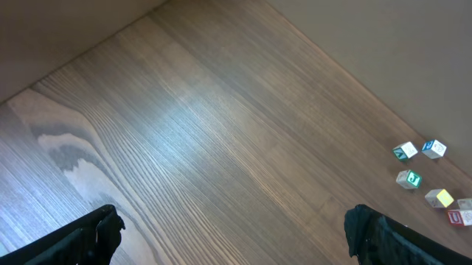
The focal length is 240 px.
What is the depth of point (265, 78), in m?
0.60
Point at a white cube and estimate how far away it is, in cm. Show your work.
Location: (433, 149)
Edge pixels: (428, 157), (438, 142)
Size in the image = sqrt((438 - 428)**2 + (157 - 142)**2) = 18 px
Actual size ~ 4.0 cm
Depth = focal length * actual size / size in the image = 240 * 4.0 / 18 = 53.3 cm
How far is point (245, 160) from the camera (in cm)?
52.7
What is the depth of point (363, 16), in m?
0.51
